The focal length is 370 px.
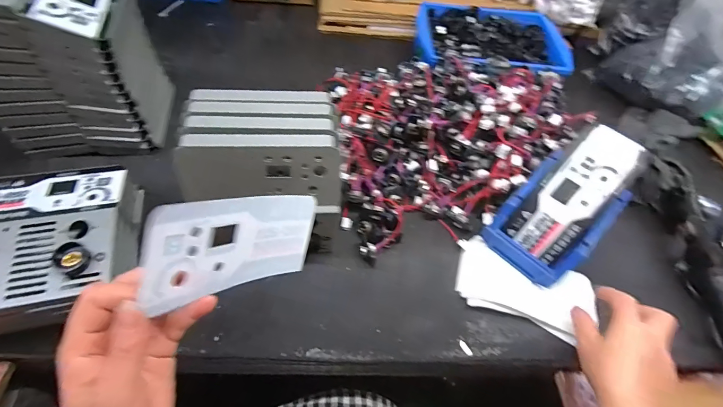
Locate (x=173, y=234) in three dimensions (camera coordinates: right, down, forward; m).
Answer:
(-0.114, 0.019, 0.218)

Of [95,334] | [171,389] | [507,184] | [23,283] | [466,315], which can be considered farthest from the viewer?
[507,184]

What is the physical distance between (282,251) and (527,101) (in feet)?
1.350

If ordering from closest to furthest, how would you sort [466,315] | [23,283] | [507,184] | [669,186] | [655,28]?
1. [23,283]
2. [466,315]
3. [507,184]
4. [669,186]
5. [655,28]

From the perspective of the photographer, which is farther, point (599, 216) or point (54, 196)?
point (599, 216)

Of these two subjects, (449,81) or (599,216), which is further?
(449,81)

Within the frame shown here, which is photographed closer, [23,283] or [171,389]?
[171,389]

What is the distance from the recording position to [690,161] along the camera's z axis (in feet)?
2.073

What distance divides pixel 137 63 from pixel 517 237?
1.786ft

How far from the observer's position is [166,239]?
21.4cm

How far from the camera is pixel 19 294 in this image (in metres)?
0.314

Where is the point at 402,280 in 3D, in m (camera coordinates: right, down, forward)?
(0.050, 0.099, 0.482)

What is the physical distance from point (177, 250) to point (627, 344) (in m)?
0.403

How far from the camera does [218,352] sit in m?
0.385

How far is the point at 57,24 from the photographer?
0.355 metres

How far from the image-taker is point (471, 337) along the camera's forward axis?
43.4 cm

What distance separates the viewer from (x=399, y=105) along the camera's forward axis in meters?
0.550

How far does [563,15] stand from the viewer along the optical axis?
759mm

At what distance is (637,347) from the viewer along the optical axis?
1.186 feet

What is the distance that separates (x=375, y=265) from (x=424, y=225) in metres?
0.095

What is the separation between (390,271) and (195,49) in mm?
518

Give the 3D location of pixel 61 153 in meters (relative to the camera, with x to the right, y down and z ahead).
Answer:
(-0.406, -0.068, 0.476)

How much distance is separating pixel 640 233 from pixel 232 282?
582mm
